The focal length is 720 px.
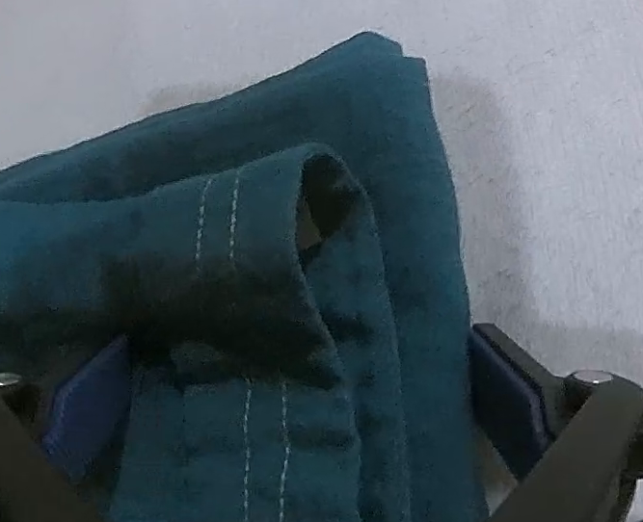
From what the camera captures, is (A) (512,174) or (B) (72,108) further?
(B) (72,108)

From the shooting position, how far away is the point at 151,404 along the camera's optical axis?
141 millimetres

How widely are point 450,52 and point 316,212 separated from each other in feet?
0.209

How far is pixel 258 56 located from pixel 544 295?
109 millimetres

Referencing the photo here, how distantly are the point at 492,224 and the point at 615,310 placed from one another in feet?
0.102

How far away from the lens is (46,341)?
0.501 feet

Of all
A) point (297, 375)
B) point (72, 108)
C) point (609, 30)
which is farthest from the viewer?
point (72, 108)

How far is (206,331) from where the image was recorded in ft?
0.442

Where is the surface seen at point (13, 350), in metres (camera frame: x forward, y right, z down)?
(0.157, -0.071, 0.022)

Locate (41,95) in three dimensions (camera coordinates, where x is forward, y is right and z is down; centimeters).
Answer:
(23.0, -9.6, -5.6)

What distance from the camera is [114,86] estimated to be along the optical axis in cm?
21.8

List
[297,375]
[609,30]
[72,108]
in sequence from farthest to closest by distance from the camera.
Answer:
[72,108] → [609,30] → [297,375]

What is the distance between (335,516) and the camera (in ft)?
0.395

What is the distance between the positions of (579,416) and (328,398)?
53 millimetres

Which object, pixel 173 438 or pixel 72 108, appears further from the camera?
pixel 72 108

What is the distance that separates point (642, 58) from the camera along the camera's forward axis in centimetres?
15.3

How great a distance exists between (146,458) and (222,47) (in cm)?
12.5

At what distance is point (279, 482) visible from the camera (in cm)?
12.5

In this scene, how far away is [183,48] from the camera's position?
0.214 meters

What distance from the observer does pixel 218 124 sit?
6.23 inches

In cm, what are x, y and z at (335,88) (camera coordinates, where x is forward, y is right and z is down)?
(15.1, 0.3, -3.7)

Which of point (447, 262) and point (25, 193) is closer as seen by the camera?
point (447, 262)

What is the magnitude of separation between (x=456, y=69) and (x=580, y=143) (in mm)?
39
